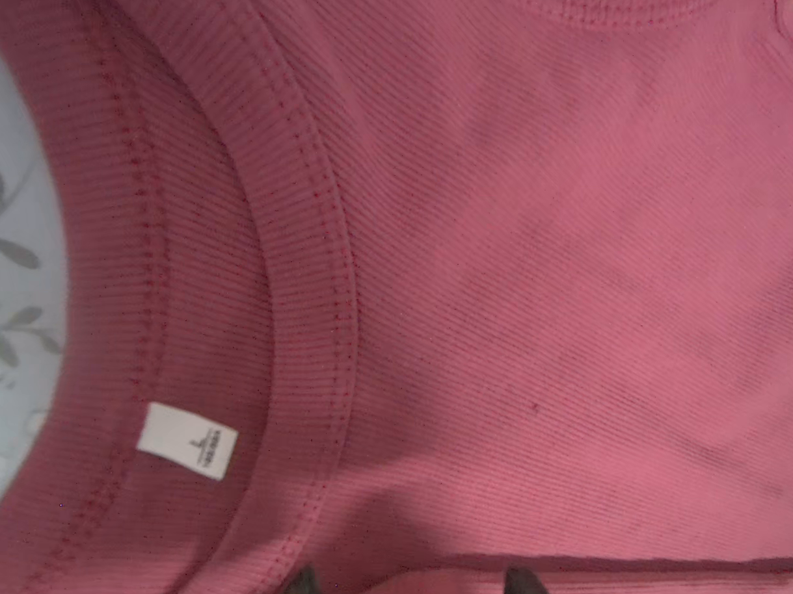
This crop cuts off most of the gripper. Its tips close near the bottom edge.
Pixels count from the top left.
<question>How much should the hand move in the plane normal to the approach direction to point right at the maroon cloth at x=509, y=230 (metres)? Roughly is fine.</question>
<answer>Right: 0.02 metres, up: 0.06 metres</answer>
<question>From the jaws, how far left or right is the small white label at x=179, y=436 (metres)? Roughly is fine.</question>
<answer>Left: 0.05 metres</answer>
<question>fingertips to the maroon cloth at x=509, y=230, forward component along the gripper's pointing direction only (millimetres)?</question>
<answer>49 millimetres</answer>
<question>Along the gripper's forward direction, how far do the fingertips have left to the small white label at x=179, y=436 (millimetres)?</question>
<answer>11 millimetres</answer>
